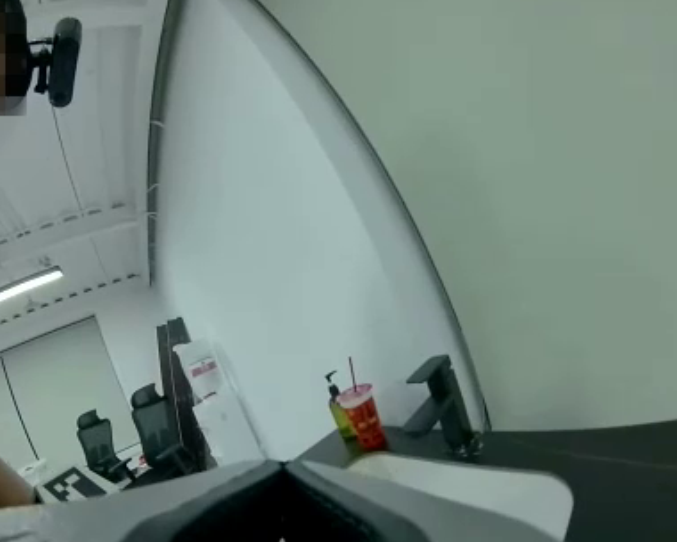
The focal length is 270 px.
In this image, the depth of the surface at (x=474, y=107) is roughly 53.4 centimeters.
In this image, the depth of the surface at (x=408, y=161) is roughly 67.6 centimeters.
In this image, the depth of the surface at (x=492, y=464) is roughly 34.8 centimeters.
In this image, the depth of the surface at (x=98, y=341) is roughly 281.5 centimeters.
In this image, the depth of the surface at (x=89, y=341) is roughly 273.5 centimeters.
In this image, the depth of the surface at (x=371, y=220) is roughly 65.1 centimeters.
